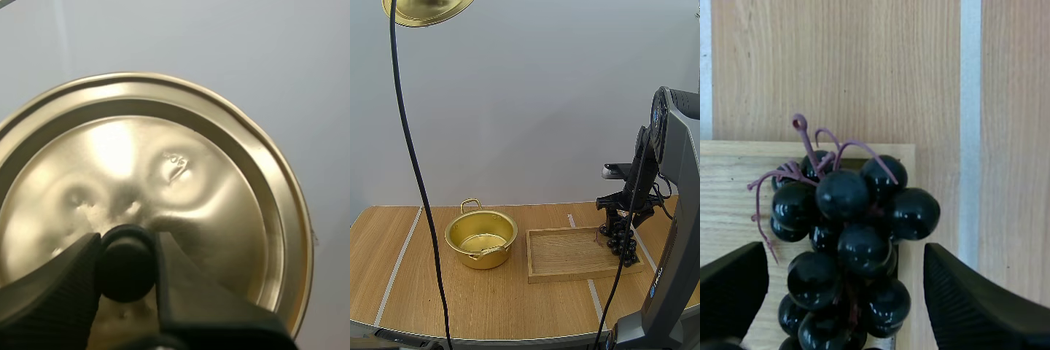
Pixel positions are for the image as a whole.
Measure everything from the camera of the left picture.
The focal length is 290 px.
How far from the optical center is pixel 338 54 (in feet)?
1.36

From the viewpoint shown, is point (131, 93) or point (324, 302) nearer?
point (131, 93)

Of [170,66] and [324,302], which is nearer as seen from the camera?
[170,66]

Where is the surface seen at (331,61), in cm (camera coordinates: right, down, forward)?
(22.4, -16.3, 41.5)

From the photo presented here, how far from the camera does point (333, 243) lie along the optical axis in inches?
19.33

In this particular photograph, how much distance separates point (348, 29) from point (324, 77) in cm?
7.1

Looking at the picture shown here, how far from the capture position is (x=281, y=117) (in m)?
0.42

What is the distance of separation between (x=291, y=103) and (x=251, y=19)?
0.13 metres

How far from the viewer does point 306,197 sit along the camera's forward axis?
1.495ft

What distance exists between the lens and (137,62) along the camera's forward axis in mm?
394

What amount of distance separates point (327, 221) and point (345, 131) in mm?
147

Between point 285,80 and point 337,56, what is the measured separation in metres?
0.08

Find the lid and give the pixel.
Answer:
(132,175)

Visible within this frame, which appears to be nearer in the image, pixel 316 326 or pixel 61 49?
pixel 61 49

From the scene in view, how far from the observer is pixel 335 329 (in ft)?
1.81

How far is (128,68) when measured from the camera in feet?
1.29

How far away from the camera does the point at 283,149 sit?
42.8 centimetres

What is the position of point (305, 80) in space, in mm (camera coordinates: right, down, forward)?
(186, -136, 416)
